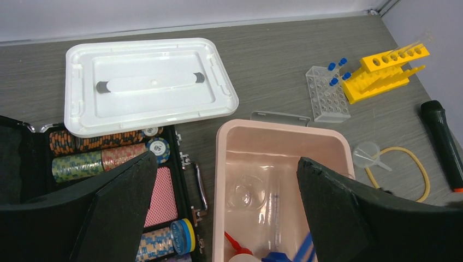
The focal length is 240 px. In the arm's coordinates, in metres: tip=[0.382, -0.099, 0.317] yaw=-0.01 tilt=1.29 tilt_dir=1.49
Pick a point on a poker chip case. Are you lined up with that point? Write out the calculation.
Poker chip case: pixel (29, 183)
Going straight down, the gripper lands at: (190, 205)
Gap right in the picture ≈ -0.233 m
Gap up in the picture ≈ 0.024 m
Picture right, in the arm's axes = (cos(yaw), sin(yaw)) = (cos(-0.01), sin(-0.01)) = (1.000, -0.010)
Picture up, in the arm's axes = (-sin(yaw), cos(yaw)) = (0.010, 1.000)
Move = gap right × picture right + gap up × picture up = -0.233 × (1.000, -0.010) + 0.024 × (0.010, 1.000) = (-0.233, 0.026) m
New position = tip + move = (0.382, -0.099) + (-0.233, 0.026) = (0.149, -0.073) m
Distance to move = √((-0.233)² + 0.026²) = 0.234 m
Lined up (within 0.02 m)? 0.234 ≥ 0.02, so no
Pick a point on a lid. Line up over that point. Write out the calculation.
Lid: pixel (143, 84)
Going straight down, the gripper lands at: (190, 205)
Gap right in the picture ≈ -0.104 m
Gap up in the picture ≈ 0.221 m
Picture right, in the arm's axes = (cos(yaw), sin(yaw)) = (cos(-0.01), sin(-0.01)) = (1.000, -0.010)
Picture up, in the arm's axes = (-sin(yaw), cos(yaw)) = (0.010, 1.000)
Move = gap right × picture right + gap up × picture up = -0.104 × (1.000, -0.010) + 0.221 × (0.010, 1.000) = (-0.102, 0.222) m
New position = tip + move = (0.382, -0.099) + (-0.102, 0.222) = (0.280, 0.123) m
Distance to move = √((-0.102)² + 0.222²) = 0.244 m
Lined up to begin with (within 0.02 m)? 0.244 ≥ 0.02, so no
